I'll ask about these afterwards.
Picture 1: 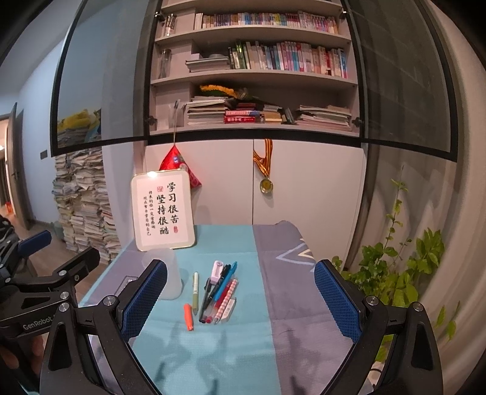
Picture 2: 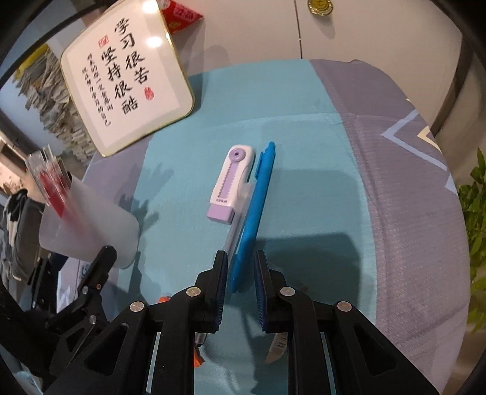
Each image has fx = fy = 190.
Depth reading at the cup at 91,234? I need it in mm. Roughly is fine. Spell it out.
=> one hundred twenty-three millimetres
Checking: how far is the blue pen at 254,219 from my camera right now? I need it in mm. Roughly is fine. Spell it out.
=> one hundred fifty millimetres
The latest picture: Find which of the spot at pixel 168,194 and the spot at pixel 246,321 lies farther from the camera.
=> the spot at pixel 168,194
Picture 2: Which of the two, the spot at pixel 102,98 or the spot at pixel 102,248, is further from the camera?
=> the spot at pixel 102,98
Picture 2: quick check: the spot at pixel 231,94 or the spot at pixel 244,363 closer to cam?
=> the spot at pixel 244,363
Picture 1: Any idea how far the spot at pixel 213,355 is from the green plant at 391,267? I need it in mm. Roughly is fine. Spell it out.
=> six hundred sixty-two millimetres
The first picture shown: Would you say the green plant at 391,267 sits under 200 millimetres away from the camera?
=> no
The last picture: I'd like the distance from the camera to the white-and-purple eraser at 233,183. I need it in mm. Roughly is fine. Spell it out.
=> one hundred sixty millimetres
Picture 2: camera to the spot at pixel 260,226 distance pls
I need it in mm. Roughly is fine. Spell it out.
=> one hundred fifty-five millimetres
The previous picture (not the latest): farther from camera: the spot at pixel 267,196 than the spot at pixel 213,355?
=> yes
